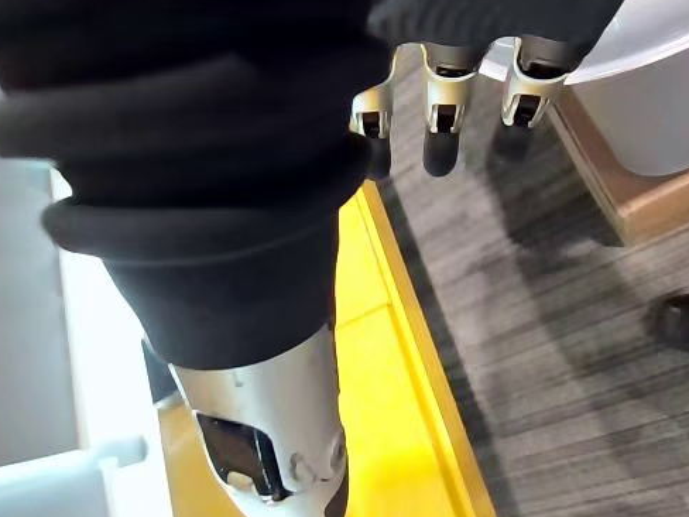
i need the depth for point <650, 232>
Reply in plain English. Looking through the camera, point <650, 232> is about 0.465 m away.
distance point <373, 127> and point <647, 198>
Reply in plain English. The vector from point <373, 127> to point <647, 198> has a length of 0.331 m.
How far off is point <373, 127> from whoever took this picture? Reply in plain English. The range from the camera to point <373, 127> is 0.155 m.
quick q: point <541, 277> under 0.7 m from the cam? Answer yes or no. yes
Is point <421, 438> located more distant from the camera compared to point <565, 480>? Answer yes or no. no
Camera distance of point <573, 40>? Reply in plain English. From the lens, point <573, 40> is about 0.078 m away.
